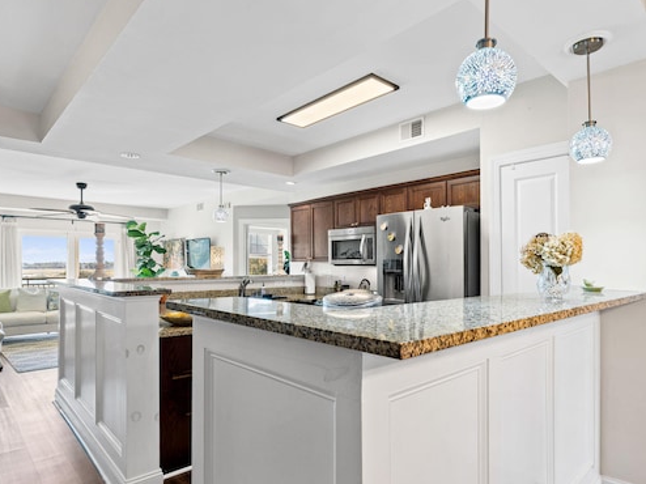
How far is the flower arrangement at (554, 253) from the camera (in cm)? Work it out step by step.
Endpoints: (519, 254), (583, 252)
Physical span ≈ 28.4 cm
Span in pixels = √((583 - 519)² + (254 - 252)²) = 64 px
Focal length ≈ 390 px
Distance from the camera = focal length · physical span / span in pixels = 390 · 28.4 / 64 = 173.1 cm
